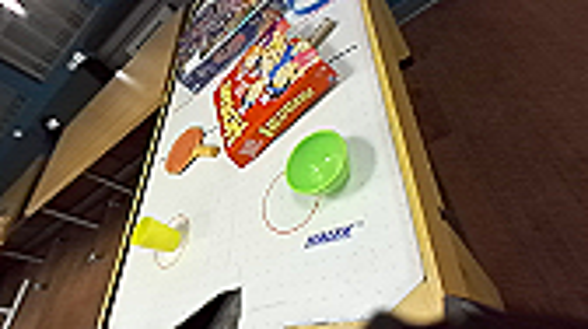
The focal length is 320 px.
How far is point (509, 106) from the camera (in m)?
1.208
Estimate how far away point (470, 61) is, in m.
1.420
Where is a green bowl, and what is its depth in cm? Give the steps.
Pixel: (316, 169)
Opposite edges: (318, 134), (318, 194)
Size in the image = 194 - 134 = 60 px
Real size ≈ 9.7 cm
Distance = focal length * real size / size in the image = 320 * 9.7 / 60 = 51.7 cm
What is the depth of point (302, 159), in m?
0.524
